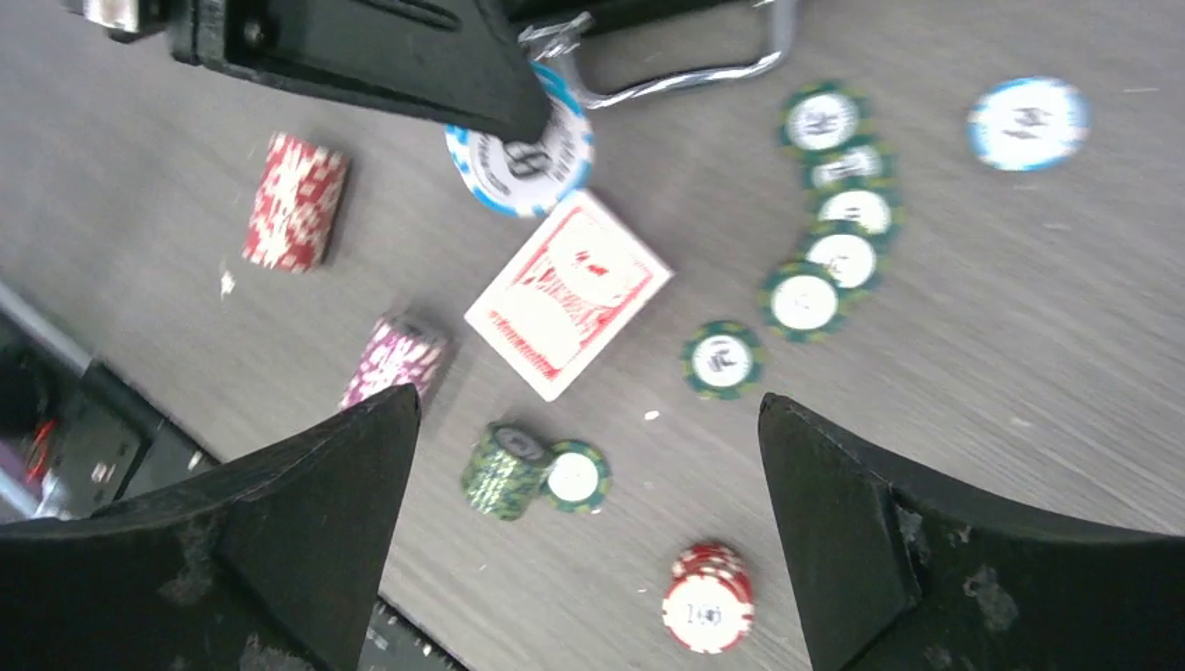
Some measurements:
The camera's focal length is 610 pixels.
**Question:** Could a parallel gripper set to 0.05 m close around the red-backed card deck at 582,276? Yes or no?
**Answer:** no

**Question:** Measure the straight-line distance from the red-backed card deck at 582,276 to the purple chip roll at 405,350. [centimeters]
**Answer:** 9.8

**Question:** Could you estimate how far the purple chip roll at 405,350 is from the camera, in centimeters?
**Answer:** 31.0

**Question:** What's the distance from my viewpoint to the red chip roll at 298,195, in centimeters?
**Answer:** 32.1

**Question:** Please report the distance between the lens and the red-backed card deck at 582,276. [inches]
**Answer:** 12.0

